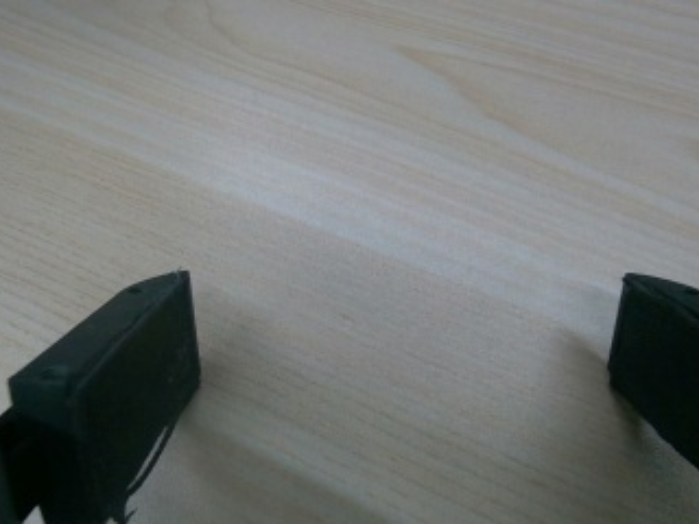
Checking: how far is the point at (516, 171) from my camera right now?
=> 0.12 m
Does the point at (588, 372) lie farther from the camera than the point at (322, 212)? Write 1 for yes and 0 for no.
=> 0
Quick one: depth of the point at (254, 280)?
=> 0.11 m
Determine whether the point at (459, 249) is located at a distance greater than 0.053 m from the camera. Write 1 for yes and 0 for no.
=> 1
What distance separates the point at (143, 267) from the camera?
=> 0.11 m
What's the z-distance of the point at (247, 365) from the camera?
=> 0.10 m
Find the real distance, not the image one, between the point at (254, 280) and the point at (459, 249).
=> 0.05 m
